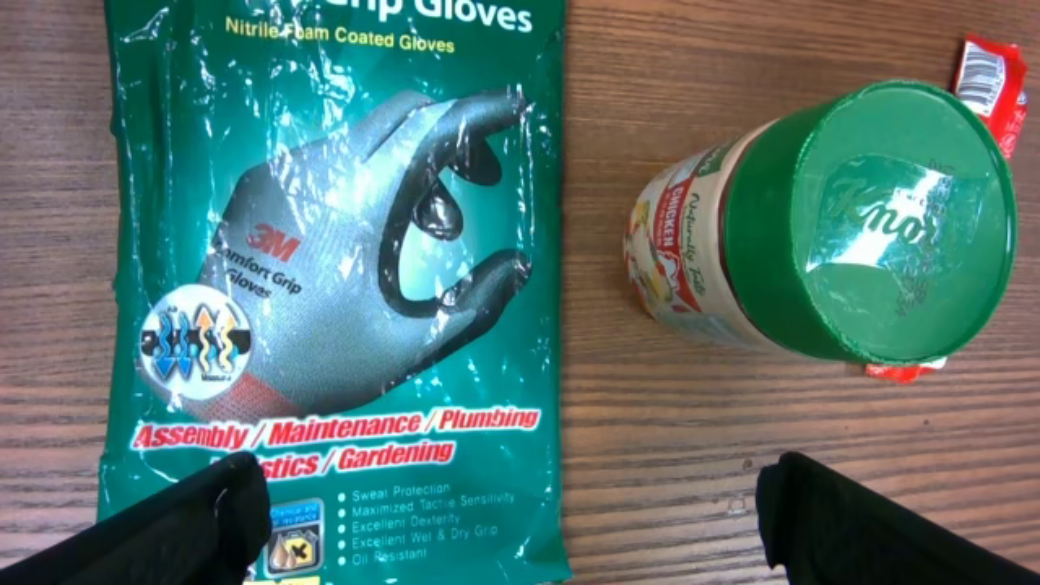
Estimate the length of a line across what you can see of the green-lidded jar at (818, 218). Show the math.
Physical size ≈ 6.0 cm
Endpoints: (781, 118), (871, 361)
Size in pixels = sqrt((871 - 781)^2 + (361 - 118)^2) = 259 px
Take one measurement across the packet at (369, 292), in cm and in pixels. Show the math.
Physical size ≈ 12.9 cm
Endpoints: (116, 292), (558, 292)
Size in pixels = 558 - 116 = 442 px
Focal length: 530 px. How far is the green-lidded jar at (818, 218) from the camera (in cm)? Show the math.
Distance = focal length * physical size / size in pixels = 530 * 6.0 / 259 = 12.3 cm
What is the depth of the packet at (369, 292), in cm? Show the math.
Distance = focal length * physical size / size in pixels = 530 * 12.9 / 442 = 15.5 cm
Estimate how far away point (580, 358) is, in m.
0.190
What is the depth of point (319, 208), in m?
0.155
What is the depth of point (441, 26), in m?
0.160
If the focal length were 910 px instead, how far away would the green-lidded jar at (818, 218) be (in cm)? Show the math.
Distance = focal length * physical size / size in pixels = 910 * 6.0 / 259 = 21.1 cm
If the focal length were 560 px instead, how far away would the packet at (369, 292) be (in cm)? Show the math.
Distance = focal length * physical size / size in pixels = 560 * 12.9 / 442 = 16.3 cm
